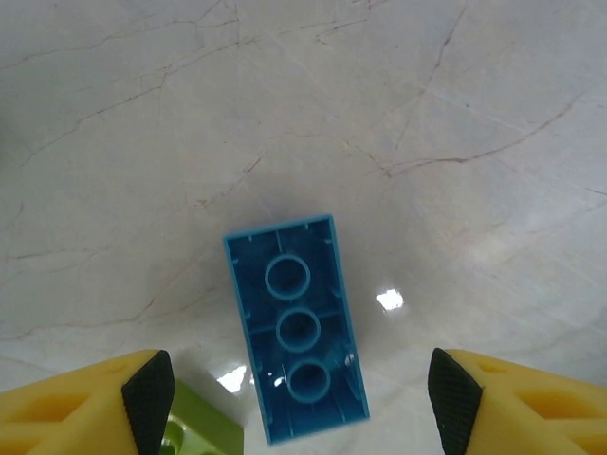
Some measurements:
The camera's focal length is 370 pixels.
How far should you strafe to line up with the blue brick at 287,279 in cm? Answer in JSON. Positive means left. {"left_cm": 0.4}
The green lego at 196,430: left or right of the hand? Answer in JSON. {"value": "left"}
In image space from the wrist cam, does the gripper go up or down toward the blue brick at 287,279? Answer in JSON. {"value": "up"}
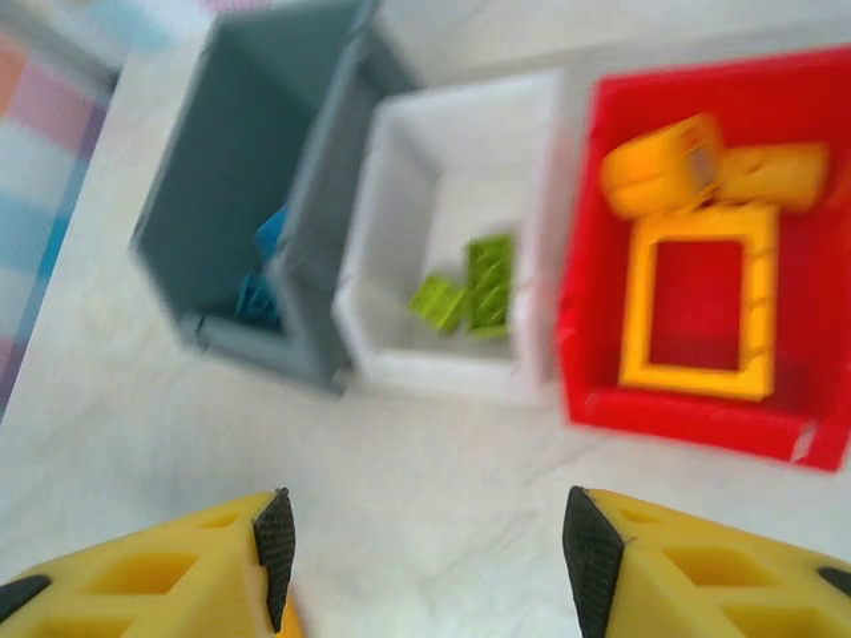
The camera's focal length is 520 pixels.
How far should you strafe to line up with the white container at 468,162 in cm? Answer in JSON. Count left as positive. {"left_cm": -3.2}
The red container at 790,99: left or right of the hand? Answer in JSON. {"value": "right"}
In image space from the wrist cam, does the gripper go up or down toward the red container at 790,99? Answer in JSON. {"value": "up"}
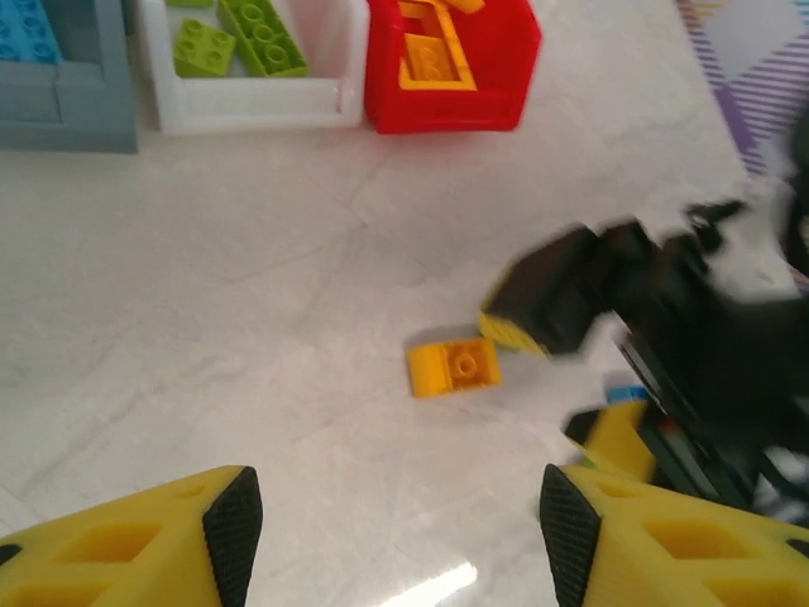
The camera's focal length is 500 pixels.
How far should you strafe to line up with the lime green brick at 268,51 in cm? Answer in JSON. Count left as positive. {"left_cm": 8.2}
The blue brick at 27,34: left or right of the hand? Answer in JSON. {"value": "left"}
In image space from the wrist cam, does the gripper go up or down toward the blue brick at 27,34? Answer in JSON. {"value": "up"}
